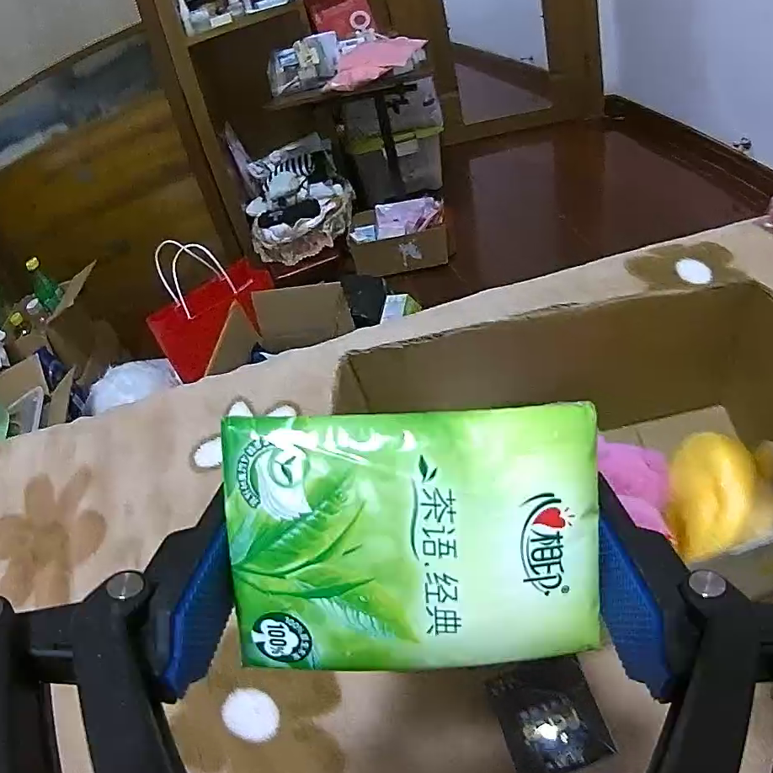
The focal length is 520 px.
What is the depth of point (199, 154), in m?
1.111
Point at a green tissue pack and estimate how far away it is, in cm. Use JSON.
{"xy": [387, 541], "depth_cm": 8.8}
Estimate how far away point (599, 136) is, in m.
1.876
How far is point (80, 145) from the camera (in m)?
1.071
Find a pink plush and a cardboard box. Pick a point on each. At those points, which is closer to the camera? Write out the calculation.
Pink plush: pixel (635, 472), depth ≈ 23.1 cm
Cardboard box: pixel (298, 317), depth ≈ 85.6 cm
Depths: 23.1 < 85.6
Closer to the camera: pink plush
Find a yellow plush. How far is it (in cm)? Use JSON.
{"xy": [724, 503], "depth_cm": 19.0}
